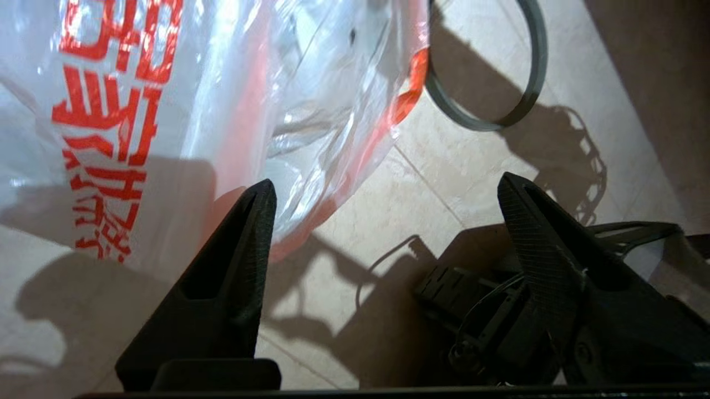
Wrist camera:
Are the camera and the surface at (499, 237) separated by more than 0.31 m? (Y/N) Y
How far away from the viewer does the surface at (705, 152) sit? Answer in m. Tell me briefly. About 0.89 m from the camera.
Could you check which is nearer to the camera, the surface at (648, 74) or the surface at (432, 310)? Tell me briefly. The surface at (432, 310) is the nearer one.
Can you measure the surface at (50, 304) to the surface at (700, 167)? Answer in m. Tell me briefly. I'd say 1.29 m.
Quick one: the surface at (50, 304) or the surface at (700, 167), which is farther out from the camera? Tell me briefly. The surface at (700, 167), by depth.
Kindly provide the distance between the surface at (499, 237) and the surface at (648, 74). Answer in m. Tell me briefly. Close to 0.53 m.
